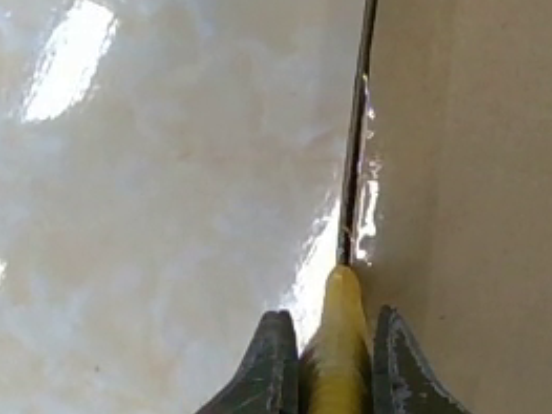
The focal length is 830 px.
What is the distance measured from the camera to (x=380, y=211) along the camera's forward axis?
0.208m

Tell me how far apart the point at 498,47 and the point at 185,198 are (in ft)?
0.362

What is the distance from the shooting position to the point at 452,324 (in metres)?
0.213

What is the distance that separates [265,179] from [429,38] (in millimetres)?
77

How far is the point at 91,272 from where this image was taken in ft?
0.869

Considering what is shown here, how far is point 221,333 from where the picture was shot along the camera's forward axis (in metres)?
0.257

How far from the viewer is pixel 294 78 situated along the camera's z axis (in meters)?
0.251

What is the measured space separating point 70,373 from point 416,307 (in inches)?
4.55

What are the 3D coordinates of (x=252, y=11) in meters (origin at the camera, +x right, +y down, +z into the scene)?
(-0.006, -0.059, 0.254)

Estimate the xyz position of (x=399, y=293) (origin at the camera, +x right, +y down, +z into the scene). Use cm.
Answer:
(3.4, 2.3, 22.0)

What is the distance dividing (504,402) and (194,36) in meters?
0.142

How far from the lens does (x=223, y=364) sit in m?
0.257

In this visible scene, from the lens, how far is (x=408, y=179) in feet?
0.652

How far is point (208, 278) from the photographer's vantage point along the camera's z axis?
257mm

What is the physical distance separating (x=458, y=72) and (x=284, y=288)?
0.301 ft

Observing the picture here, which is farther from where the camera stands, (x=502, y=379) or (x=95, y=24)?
(x=95, y=24)

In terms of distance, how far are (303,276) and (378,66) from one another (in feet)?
0.256

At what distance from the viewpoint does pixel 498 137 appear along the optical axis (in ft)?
0.629

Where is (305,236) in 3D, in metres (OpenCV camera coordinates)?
(0.009, 0.009, 0.251)
